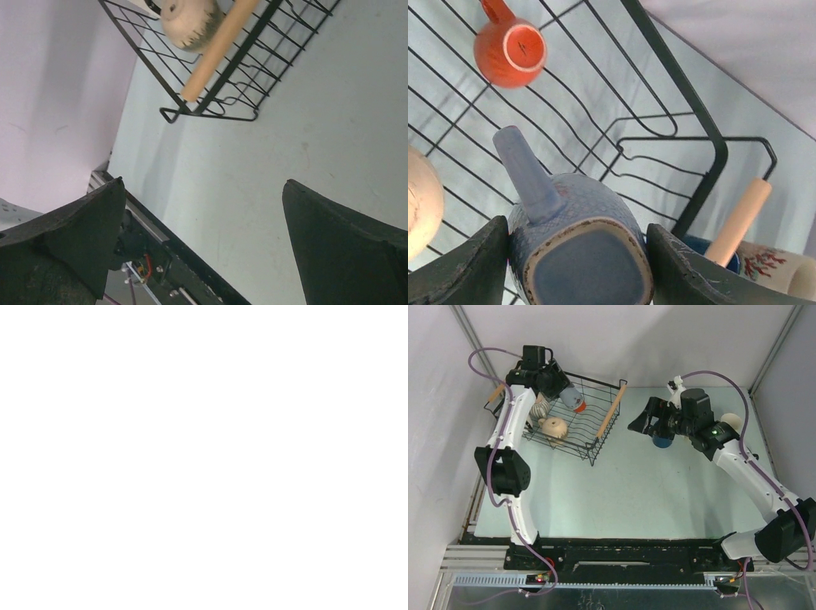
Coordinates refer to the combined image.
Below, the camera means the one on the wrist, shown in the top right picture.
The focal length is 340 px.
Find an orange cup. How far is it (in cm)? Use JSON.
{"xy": [510, 51], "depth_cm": 28.0}
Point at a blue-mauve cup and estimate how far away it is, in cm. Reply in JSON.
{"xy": [582, 263], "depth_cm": 11.2}
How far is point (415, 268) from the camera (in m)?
0.339
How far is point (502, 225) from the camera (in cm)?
13.0
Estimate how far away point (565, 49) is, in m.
0.387
